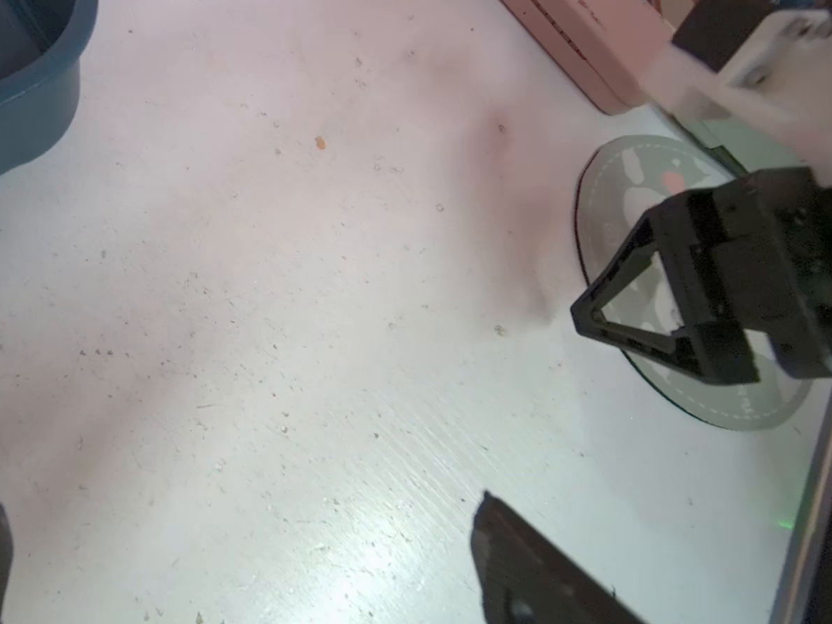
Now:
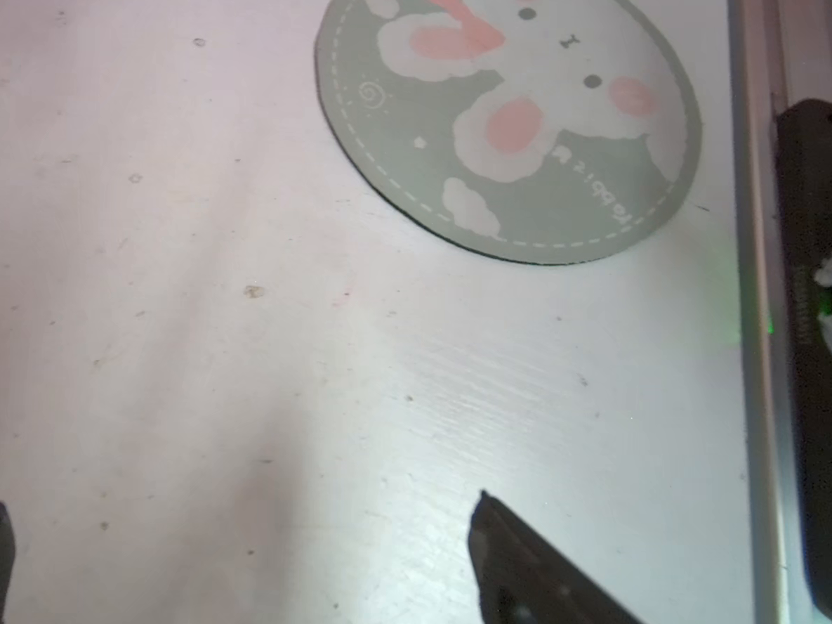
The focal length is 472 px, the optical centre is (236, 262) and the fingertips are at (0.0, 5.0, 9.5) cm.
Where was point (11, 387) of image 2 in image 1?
[333, 312]
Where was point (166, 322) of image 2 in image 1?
[441, 321]
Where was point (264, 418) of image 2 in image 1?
[488, 419]
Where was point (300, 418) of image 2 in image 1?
[511, 431]
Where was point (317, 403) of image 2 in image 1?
[524, 427]
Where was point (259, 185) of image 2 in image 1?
[521, 258]
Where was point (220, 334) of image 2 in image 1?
[473, 348]
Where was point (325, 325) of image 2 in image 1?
[541, 378]
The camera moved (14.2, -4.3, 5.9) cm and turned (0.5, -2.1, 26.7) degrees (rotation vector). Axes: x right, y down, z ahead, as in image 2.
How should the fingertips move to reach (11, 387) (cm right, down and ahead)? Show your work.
In image 1: (333, 312)
Lens distortion: small
Corrected for the turn = (333, 312) rotated by (-0.5, 2.1, -26.7) degrees = (364, 263)
Shift in x = 364 - 11 = 353 px
Pixels from centre = 364 - 236 = 128 px
Depth = (focal length · move right - pixels from centre · move ahead) / shift = (472 · 14.2 - 128 · 5.9) / 353 = (6702.4 - 755.2) / 353 = 5947.2 / 353 = 16.8 cm
Right of the camera ≈ -8.0 cm
Down from the camera ≈ 4.2 cm
From the fingertips = (right, down, depth) - fingertips = (-8.0, 4.2, 16.8) - (0.0, 5.0, 9.5) = (-8.0, -0.8, 7.3) cm
Between the fingers? no
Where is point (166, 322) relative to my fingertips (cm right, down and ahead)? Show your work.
In image 1: (441, 321)
Lens distortion: small
Corrected for the turn = (441, 321) rotated by (-0.5, 2.1, -26.7) degrees = (467, 222)
Shift in x = 467 - 166 = 301 px
Pixels from centre = 467 - 236 = 231 px
Depth = (focal length · move right - pixels from centre · move ahead) / shift = (472 · 14.2 - 231 · 5.9) / 301 = (6702.4 - 1362.9) / 301 = 5339.5 / 301 = 17.7 cm
Right of the camera ≈ -2.6 cm
Down from the camera ≈ 2.1 cm
From the fingertips = (right, down, depth) - fingertips = (-2.6, 2.1, 17.7) - (0.0, 5.0, 9.5) = (-2.6, -2.9, 8.2) cm
Between the fingers? no
